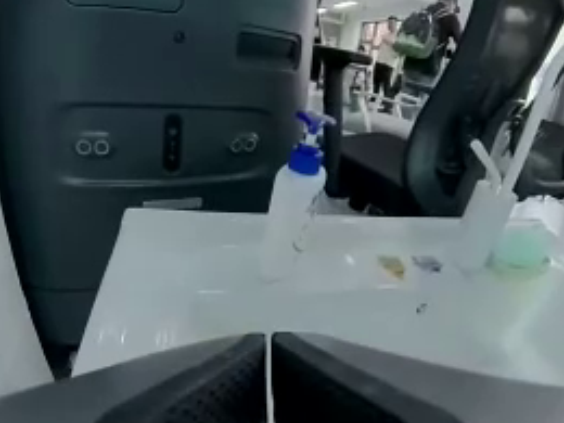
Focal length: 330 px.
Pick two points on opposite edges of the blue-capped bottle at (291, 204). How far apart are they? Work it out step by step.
True span ≈ 17.0 cm
Edge pixels: (266, 278), (322, 116)
Span in the image = √((322 − 266)² + (278 − 116)²) = 171 px
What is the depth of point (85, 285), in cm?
49.3
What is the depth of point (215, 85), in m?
0.472
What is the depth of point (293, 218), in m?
0.309
